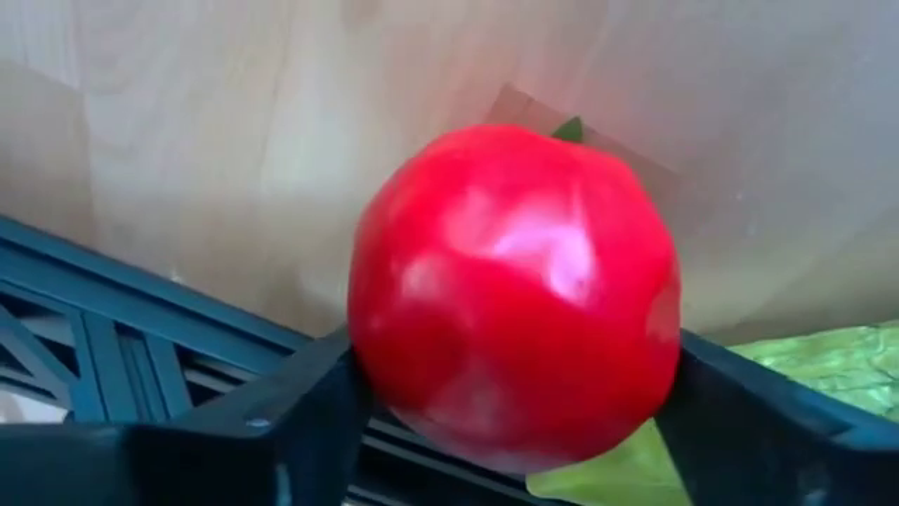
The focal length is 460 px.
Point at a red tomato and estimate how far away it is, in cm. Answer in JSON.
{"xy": [516, 280], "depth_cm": 7.2}
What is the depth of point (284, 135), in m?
0.132
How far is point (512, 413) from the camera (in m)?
0.079
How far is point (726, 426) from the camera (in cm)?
6.8
